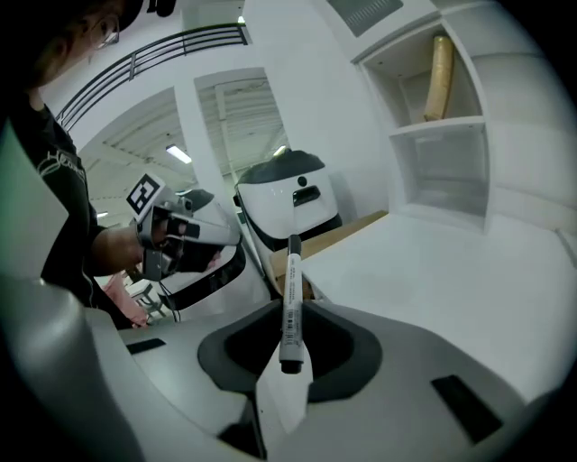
Relative to the camera, the point at (179, 235) sits at a depth of 0.17 m.
Of the point at (378, 199) and the point at (274, 107), the one with the larger depth is the point at (274, 107).
From the viewpoint of this photo, the point at (227, 306) is 0.69 m away.
Looking through the camera, the point at (360, 307) is about 0.18 m away.
Of the point at (393, 237) and the point at (351, 181), the lower depth value goes to the point at (393, 237).
